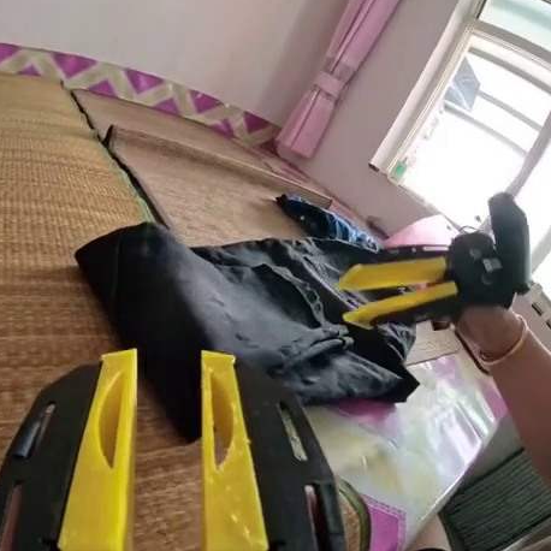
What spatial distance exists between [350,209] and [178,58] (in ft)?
4.937

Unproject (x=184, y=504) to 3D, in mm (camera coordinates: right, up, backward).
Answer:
(-57, -163, -200)

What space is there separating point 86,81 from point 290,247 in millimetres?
1959

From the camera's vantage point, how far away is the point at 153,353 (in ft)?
0.947

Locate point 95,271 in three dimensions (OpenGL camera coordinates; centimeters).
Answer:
(-19.1, 1.0, -33.3)

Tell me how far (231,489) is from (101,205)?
1.816 feet

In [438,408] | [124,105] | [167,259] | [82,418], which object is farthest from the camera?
[124,105]

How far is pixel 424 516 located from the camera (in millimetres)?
377

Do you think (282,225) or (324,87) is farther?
(324,87)

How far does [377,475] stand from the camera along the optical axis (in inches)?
15.01

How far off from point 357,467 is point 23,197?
1.962 ft

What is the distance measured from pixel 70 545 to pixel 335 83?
2759mm

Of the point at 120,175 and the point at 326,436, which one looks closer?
the point at 326,436

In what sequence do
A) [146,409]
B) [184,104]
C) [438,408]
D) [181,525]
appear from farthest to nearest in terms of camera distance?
[184,104], [438,408], [146,409], [181,525]

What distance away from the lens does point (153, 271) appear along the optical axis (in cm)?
32.6

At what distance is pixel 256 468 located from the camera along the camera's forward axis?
73 mm

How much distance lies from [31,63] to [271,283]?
6.995 ft

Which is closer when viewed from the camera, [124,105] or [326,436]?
[326,436]

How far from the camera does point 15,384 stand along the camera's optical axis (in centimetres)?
19.8

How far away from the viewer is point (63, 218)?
0.421 m

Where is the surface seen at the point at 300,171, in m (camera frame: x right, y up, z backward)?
(0.208, 0.770, -2.561)

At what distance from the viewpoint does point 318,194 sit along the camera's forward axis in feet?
4.977

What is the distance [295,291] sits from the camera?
0.565 m
